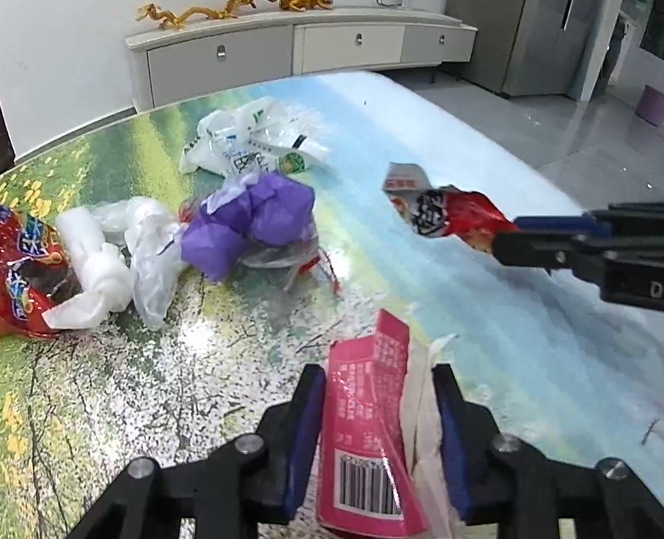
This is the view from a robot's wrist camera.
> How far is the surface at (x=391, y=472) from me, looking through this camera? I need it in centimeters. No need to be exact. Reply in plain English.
From where the picture was taken, the surface at (x=391, y=472) is about 9 centimetres away.
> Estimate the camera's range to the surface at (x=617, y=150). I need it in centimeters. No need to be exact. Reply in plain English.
The z-distance from the camera to the surface at (x=617, y=150) is 158 centimetres.
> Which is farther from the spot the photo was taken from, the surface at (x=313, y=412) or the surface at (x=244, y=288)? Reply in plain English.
Comparing how far the surface at (x=313, y=412) and the surface at (x=244, y=288) are from the camera, the farther is the surface at (x=244, y=288).
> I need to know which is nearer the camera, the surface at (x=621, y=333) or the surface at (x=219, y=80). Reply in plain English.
Between the surface at (x=621, y=333) and the surface at (x=219, y=80), the one closer to the camera is the surface at (x=621, y=333).
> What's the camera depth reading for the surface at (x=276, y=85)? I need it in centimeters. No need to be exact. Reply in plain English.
The surface at (x=276, y=85) lies at roughly 39 centimetres from the camera.
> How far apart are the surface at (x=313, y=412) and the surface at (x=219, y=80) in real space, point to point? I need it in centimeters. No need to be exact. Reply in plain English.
The Euclidean distance from the surface at (x=313, y=412) to the surface at (x=219, y=80) measures 142 centimetres.
